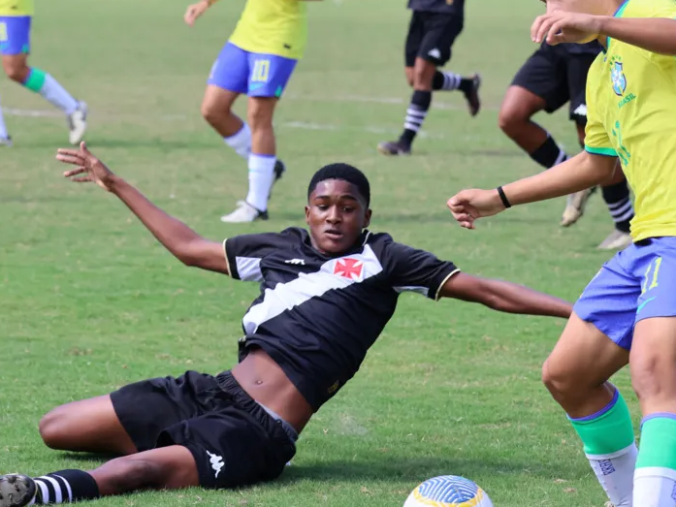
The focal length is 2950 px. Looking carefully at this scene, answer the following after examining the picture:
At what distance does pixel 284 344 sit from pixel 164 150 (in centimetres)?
1660

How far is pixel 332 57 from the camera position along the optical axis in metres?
44.7

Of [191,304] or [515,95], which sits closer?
[191,304]

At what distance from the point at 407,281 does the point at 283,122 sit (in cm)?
2030

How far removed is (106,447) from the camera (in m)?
10.6

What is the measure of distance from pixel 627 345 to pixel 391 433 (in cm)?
294

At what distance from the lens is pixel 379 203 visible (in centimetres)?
2186

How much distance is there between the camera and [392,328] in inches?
587

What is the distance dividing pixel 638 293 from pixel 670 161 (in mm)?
400

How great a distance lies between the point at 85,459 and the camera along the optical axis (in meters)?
10.7

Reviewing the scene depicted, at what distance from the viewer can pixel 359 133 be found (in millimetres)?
29304

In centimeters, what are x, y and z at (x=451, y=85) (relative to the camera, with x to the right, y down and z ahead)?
(109, -161, 2833)

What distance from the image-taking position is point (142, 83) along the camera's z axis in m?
37.6

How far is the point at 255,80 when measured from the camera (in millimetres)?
20037

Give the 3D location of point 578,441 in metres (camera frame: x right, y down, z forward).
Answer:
(0.91, 0.71, 11.15)

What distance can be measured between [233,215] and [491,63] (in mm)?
22745

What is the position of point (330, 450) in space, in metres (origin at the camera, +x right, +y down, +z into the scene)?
(-0.03, 0.73, 11.00)

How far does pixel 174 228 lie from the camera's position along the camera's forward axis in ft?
35.8

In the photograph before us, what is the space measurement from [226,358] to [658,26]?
6002mm

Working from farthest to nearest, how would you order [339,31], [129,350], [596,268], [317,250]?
[339,31] > [596,268] > [129,350] > [317,250]

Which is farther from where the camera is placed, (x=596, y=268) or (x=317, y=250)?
(x=596, y=268)

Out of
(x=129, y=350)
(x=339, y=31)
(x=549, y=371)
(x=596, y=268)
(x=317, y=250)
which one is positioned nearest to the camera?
(x=549, y=371)

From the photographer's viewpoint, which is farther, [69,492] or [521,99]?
[521,99]
